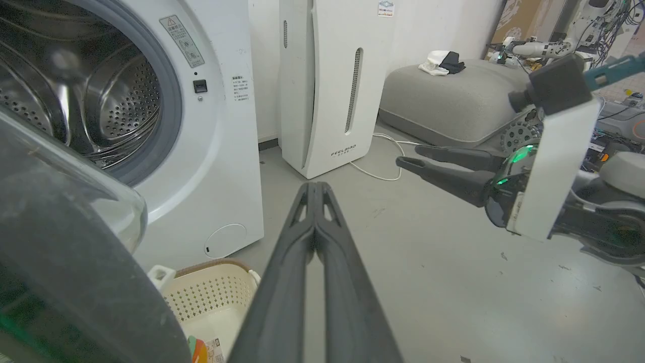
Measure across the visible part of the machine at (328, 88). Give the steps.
True size ≈ 40.5 cm
Endpoints: (279, 88), (381, 90)
Size in pixels = sqrt((381 - 279)^2 + (90 - 88)^2) = 102 px
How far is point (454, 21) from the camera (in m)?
1.591
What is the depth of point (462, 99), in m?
1.204
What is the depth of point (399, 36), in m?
1.373
